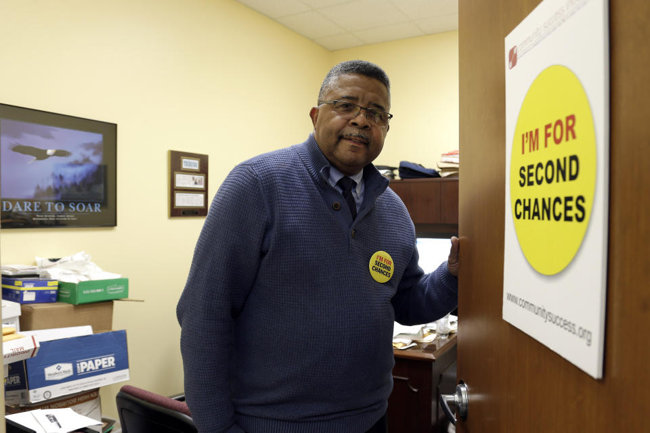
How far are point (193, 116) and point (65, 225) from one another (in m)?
1.15

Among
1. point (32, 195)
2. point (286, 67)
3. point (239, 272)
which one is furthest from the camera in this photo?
point (286, 67)

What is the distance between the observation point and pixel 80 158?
254cm

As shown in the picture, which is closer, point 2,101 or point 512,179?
point 512,179

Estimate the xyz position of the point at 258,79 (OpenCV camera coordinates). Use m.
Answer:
(-0.54, -1.12, 3.81)

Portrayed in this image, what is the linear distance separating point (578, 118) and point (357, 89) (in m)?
0.86

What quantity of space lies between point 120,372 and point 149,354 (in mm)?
812

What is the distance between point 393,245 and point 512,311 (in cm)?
69

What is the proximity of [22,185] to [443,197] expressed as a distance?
8.28ft

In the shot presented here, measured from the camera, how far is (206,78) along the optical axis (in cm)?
331

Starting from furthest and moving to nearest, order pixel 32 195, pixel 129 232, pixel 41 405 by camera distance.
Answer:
1. pixel 129 232
2. pixel 32 195
3. pixel 41 405

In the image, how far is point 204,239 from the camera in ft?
3.99

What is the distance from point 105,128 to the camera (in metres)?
2.66

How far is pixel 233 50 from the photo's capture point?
356cm

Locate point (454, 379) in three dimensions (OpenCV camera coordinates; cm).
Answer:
(68, 86, 245)

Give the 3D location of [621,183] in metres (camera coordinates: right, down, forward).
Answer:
(0.31, -0.03, 0.49)

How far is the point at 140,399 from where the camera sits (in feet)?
4.68

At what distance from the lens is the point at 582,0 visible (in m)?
0.55

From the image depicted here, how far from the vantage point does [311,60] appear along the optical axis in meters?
4.50

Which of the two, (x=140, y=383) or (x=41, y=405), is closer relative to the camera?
(x=41, y=405)

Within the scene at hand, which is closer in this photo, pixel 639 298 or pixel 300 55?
pixel 639 298

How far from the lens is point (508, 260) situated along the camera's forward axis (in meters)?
0.80

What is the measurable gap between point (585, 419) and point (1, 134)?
2.54m
